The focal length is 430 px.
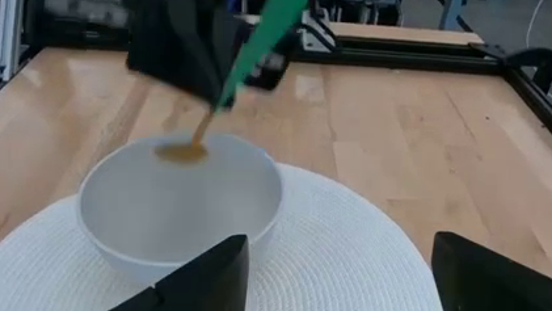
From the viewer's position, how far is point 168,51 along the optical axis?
266mm

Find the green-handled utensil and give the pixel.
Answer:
[258, 34]

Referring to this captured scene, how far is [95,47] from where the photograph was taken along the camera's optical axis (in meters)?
0.648

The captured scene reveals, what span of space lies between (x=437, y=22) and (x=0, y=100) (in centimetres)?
303.1

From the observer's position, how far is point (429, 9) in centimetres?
322.8

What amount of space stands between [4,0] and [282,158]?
1.414 feet

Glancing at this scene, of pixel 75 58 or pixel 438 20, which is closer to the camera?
pixel 75 58

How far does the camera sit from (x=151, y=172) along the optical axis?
0.357 m

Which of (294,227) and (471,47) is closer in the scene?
(294,227)

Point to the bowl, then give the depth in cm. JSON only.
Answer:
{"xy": [178, 206], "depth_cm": 36.8}

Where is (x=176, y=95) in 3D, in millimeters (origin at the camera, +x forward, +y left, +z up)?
(557, 127, 77)

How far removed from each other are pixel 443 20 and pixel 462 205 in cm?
239.3

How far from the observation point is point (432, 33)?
0.756 meters

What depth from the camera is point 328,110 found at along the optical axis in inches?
21.55

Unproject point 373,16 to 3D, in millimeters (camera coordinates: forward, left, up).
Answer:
(2149, -495, 702)

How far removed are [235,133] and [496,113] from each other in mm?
360

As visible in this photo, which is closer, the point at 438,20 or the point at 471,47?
the point at 471,47

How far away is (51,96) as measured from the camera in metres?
0.537

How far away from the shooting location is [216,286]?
77mm
